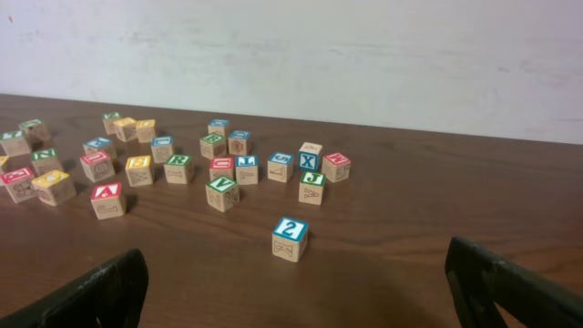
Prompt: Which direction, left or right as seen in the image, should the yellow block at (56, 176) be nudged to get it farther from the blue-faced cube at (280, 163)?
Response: left

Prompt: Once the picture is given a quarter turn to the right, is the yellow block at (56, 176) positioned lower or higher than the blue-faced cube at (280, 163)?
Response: higher

